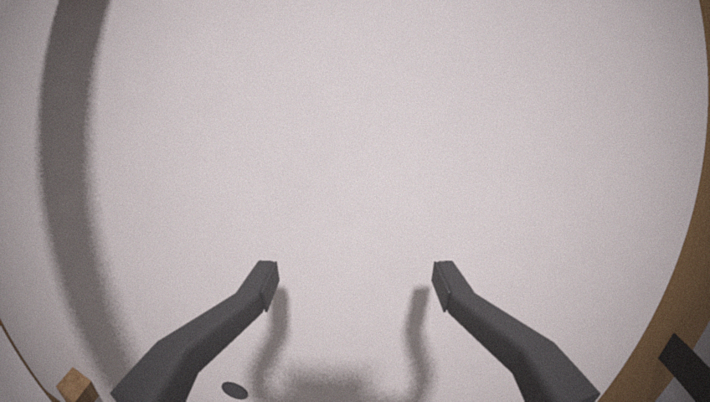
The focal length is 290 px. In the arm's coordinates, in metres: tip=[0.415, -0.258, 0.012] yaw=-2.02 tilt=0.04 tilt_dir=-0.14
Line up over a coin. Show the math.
Coin: pixel (234, 390)
Spot straight below the gripper: (356, 249)
Offset right in the image ≈ -0.097 m
Offset up in the image ≈ -0.135 m
Image right, in the arm's axes = (cos(yaw), sin(yaw)) = (cos(-2.02), sin(-2.02)) = (-0.434, -0.901)
Image up, in the arm's axes = (-sin(yaw), cos(yaw)) = (0.901, -0.434)
Move = offset right · image right + offset up · image up = -0.097 · (-0.434, -0.901) + (-0.135) · (0.901, -0.434) = (-0.080, 0.146) m
Goal = tip + move = (0.415, -0.258) + (-0.080, 0.146) = (0.335, -0.112) m
Length of the move = √((-0.080)² + 0.146²) = 0.166 m
Already lined up (within 0.02 m)? 0.166 ≥ 0.02, so no
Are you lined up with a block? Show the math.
Block: pixel (84, 383)
Spot straight below the gripper: (356, 249)
Offset right in the image ≈ -0.362 m
Offset up in the image ≈ -0.229 m
Image right, in the arm's axes = (cos(yaw), sin(yaw)) = (cos(-2.02), sin(-2.02)) = (-0.434, -0.901)
Image up, in the arm's axes = (-sin(yaw), cos(yaw)) = (0.901, -0.434)
Move = offset right · image right + offset up · image up = -0.362 · (-0.434, -0.901) + (-0.229) · (0.901, -0.434) = (-0.049, 0.426) m
Goal = tip + move = (0.415, -0.258) + (-0.049, 0.426) = (0.366, 0.168) m
Length of the move = √((-0.049)² + 0.426²) = 0.429 m
Lined up (within 0.02 m)? 0.429 ≥ 0.02, so no
